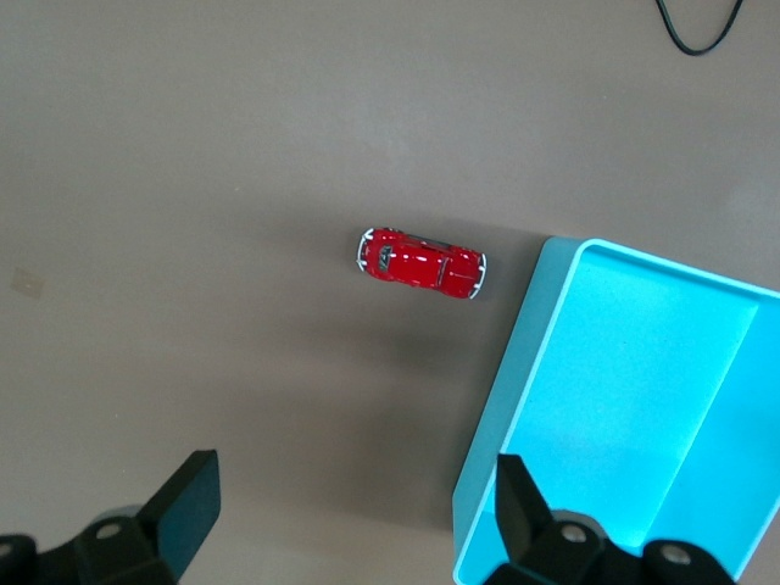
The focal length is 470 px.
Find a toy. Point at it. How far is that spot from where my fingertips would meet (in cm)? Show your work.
Where the fingertips would meet: pixel (361, 466), depth ≈ 16.4 cm
Toy: pixel (396, 256), depth ≈ 40.4 cm
Ahead = object depth − fingertip depth = 40.4 − 16.4 = 24.0 cm
Right of the fingertips ≈ 1.4 cm
Down from the fingertips ≈ -9.2 cm
Straight-line distance = √(ahead² + right² + down²) = √(24.0² + 1.4² + (-9.2)²) = 25.7 cm
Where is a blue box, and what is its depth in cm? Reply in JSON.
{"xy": [635, 399], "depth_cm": 46.8}
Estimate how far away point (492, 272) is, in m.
0.441
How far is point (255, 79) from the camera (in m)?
0.400
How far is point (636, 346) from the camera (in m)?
0.455
